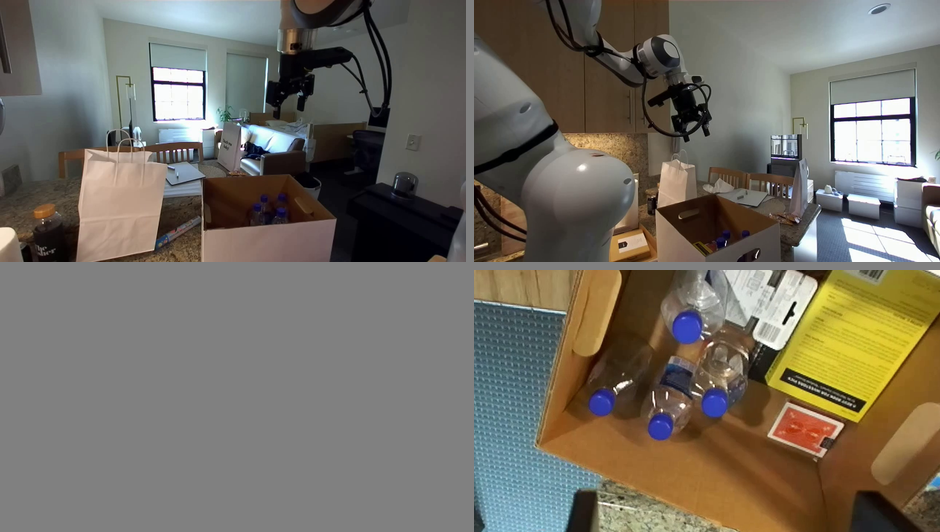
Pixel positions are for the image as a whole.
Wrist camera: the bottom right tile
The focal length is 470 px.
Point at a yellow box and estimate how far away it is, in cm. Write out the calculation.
Location: (861, 330)
Edge pixels: (809, 304), (903, 361)
Size in the image = sqrt((903 - 809)^2 + (361 - 304)^2) = 110 px
True size ≈ 14.2 cm
Depth = focal length * true size / size in the image = 470 * 14.2 / 110 = 60.7 cm
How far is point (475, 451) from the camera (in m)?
2.021
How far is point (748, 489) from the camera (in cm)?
61.7
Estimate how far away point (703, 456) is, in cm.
64.5
